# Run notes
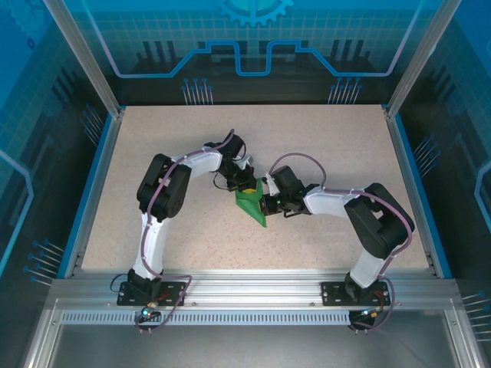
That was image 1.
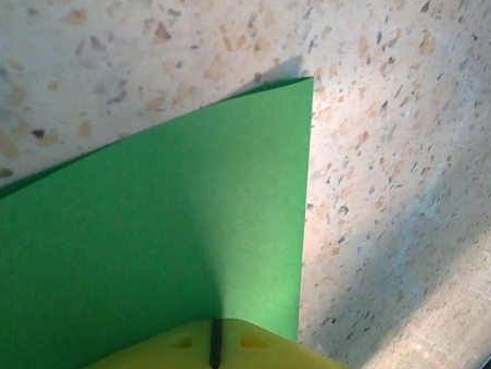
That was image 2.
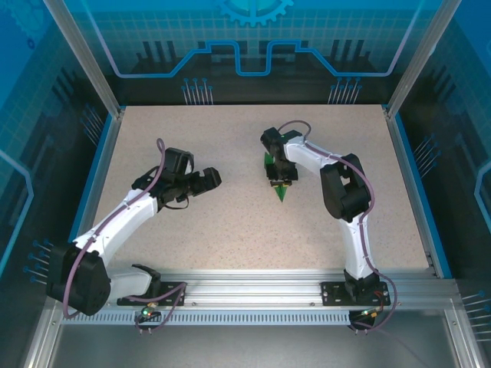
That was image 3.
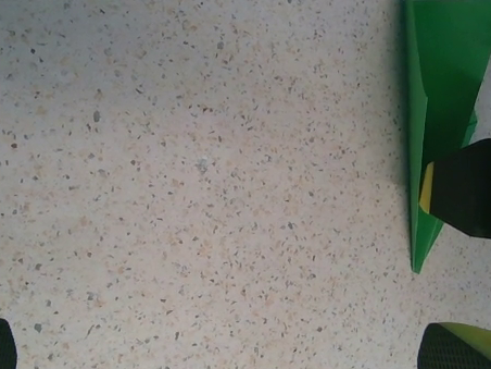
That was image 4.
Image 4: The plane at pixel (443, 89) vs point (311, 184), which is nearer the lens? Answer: Point (311, 184).
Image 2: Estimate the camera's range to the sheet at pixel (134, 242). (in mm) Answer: 66 millimetres.
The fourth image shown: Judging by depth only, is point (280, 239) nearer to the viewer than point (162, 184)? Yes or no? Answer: No.
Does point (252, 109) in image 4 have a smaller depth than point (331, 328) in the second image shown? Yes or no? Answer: No.
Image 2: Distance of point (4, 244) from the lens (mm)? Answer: 52 millimetres.
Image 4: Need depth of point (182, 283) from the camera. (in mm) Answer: 232 millimetres.
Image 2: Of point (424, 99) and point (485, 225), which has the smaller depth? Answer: Point (424, 99).
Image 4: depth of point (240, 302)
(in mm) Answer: 252 millimetres.
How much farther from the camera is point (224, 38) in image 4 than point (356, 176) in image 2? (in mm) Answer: 140 millimetres.
